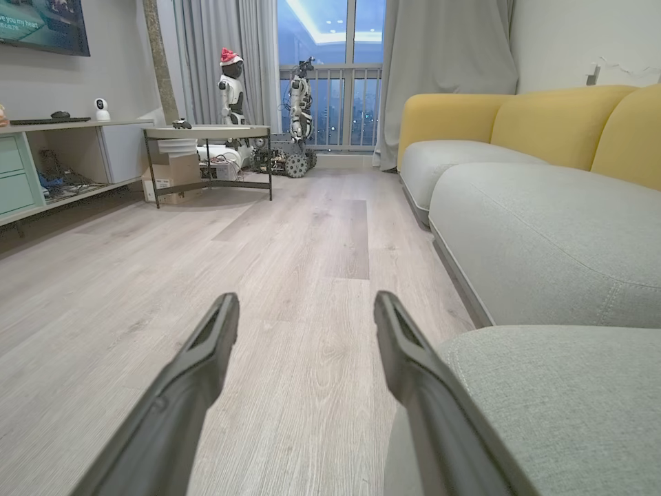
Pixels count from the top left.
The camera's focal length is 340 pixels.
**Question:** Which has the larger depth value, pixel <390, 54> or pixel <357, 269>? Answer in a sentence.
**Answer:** Pixel <390, 54> lies farther out.

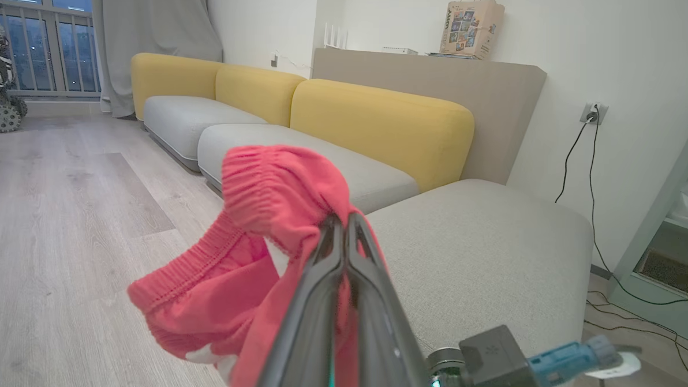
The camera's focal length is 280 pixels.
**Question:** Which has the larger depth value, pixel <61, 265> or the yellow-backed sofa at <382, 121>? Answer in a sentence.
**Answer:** The yellow-backed sofa at <382, 121> lies farther out.

